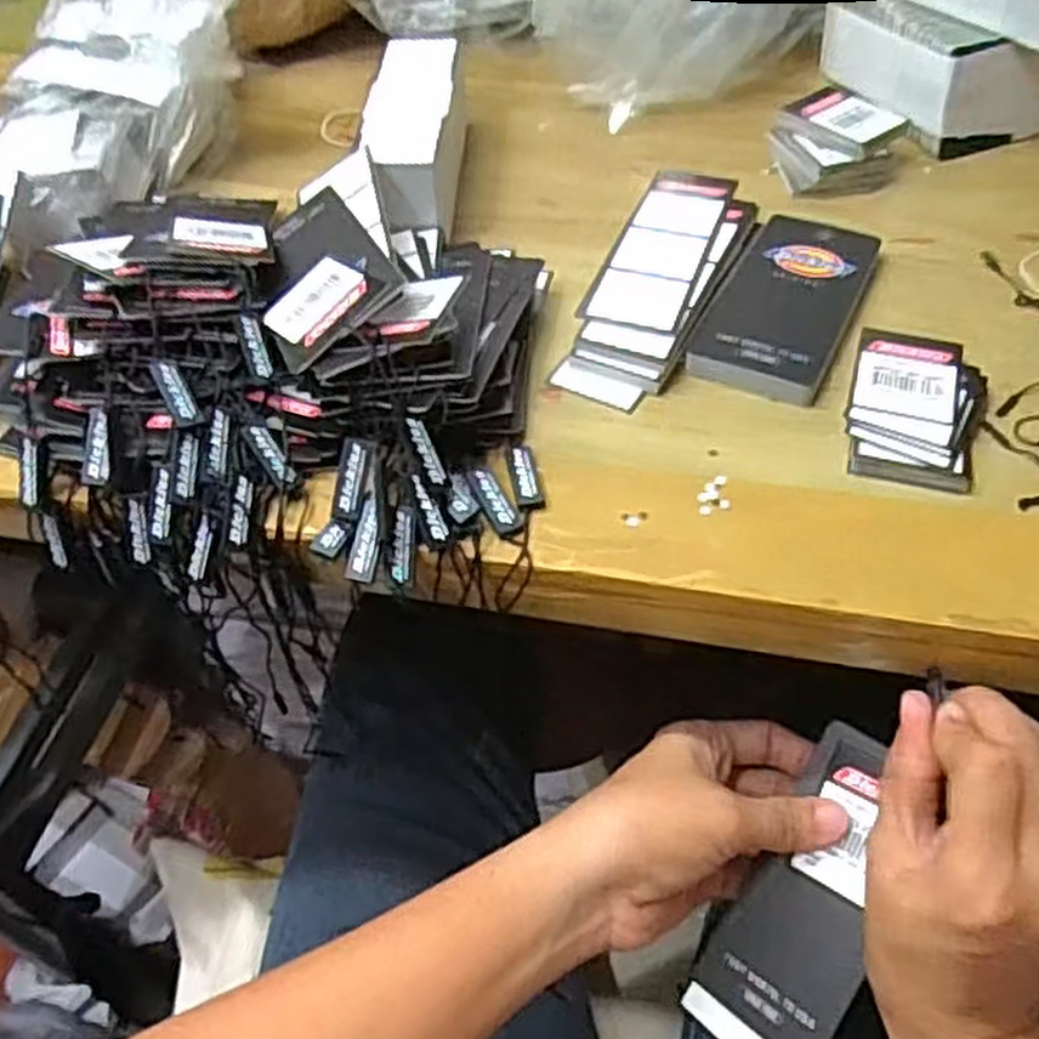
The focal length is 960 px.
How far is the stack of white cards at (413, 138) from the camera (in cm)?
45.5
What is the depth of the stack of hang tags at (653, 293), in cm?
40.1
